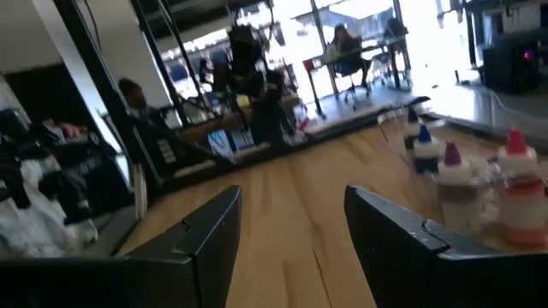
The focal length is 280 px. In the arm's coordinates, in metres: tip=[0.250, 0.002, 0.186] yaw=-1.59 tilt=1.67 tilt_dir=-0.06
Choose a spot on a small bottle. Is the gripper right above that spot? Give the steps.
Small bottle: at (522, 198)
Where the gripper would land: below the picture
Error right in the picture ≈ 0.192 m
Error up in the picture ≈ 0.145 m
Picture right, in the arm's axes = (cos(yaw), sin(yaw)) = (cos(-1.59), sin(-1.59)) = (-0.019, -1.000)
Picture up, in the arm's axes = (-sin(yaw), cos(yaw)) = (1.000, -0.019)
Move = error right × picture right + error up × picture up = 0.192 × (-0.019, -1.000) + 0.145 × (1.000, -0.019) = (0.141, -0.195) m
New position = tip + move = (0.250, 0.002) + (0.141, -0.195) = (0.391, -0.193) m
Distance to move = √(0.141² + (-0.195)²) = 0.241 m
Lined up (within 0.02 m)? 0.241 ≥ 0.02, so no
